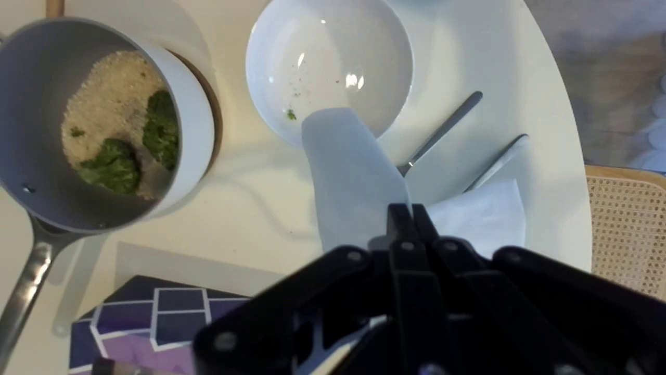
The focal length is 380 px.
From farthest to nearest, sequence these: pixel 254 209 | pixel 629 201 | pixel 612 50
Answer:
pixel 612 50 → pixel 629 201 → pixel 254 209

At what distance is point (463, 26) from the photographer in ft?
1.43

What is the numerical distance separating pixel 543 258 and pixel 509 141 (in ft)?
1.23

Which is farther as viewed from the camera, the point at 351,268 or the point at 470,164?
the point at 470,164

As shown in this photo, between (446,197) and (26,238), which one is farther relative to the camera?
(26,238)

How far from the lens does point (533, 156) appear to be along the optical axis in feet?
1.50

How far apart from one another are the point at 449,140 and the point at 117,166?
0.40 metres

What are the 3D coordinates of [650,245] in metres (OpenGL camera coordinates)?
(0.641, -0.115, -0.780)

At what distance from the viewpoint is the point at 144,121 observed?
453 mm

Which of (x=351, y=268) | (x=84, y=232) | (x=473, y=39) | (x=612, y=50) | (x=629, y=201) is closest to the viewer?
(x=351, y=268)

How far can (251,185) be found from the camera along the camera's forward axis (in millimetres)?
480

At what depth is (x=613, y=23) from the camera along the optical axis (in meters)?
1.11

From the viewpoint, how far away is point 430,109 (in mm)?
454

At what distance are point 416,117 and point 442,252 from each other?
35.4 centimetres

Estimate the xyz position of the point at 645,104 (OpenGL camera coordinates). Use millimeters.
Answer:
(936, 253, -1153)

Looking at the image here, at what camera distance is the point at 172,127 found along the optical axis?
43.6cm

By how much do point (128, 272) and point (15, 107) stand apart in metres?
0.23

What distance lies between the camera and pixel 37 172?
41.4cm

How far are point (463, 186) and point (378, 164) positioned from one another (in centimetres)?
30.2

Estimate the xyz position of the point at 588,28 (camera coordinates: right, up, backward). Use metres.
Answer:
(0.740, 0.471, -1.121)

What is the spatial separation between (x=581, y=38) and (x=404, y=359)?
4.468ft

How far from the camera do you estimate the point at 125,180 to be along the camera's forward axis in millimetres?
455

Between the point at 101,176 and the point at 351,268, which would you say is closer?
the point at 351,268
